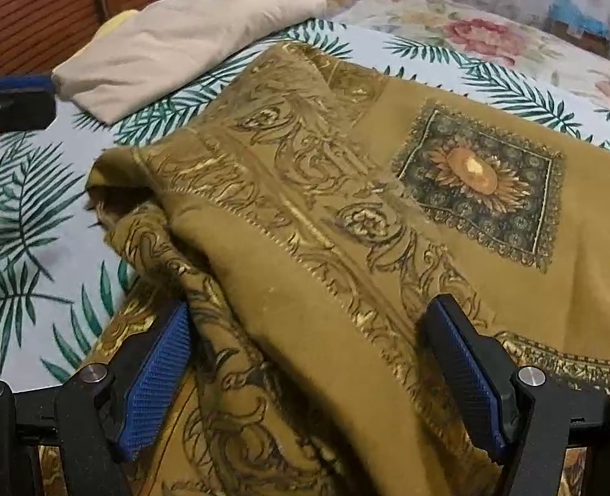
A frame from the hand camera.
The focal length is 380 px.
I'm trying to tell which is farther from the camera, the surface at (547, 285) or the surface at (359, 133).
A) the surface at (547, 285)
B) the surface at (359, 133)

B

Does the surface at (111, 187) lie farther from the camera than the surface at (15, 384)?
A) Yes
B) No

A

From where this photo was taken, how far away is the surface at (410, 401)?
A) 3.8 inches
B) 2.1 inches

A

